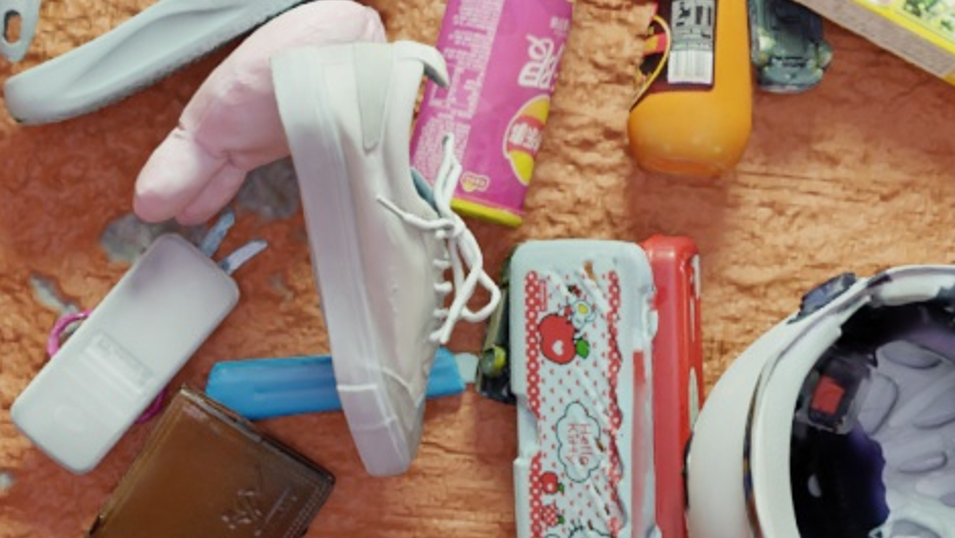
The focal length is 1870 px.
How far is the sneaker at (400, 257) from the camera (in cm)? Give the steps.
Edge pixels: (312, 46), (403, 474)
Actual size across the view ≈ 22.1 cm
Size in the image = √((403 - 312)² + (474 - 46)²) = 438 px
Depth = focal length × actual size / size in the image = 1870 × 22.1 / 438 = 94.4 cm
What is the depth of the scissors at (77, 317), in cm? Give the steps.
Edge pixels: (266, 242), (138, 418)
Actual size across the view ≈ 11.9 cm
Size in the image = √((266 - 138)² + (418 - 242)²) = 218 px
Depth = focal length × actual size / size in the image = 1870 × 11.9 / 218 = 102.1 cm
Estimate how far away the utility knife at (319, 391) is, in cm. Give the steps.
Edge pixels: (205, 393), (476, 376)
Actual size across the view ≈ 14.9 cm
Size in the image = √((476 - 205)² + (393 - 376)²) = 272 px
Depth = focal length × actual size / size in the image = 1870 × 14.9 / 272 = 102.4 cm
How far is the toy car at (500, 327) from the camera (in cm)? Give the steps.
Edge pixels: (530, 243), (492, 401)
Actual size across the view ≈ 8.8 cm
Size in the image = √((530 - 492)² + (401 - 243)²) = 163 px
Depth = focal length × actual size / size in the image = 1870 × 8.8 / 163 = 101.0 cm
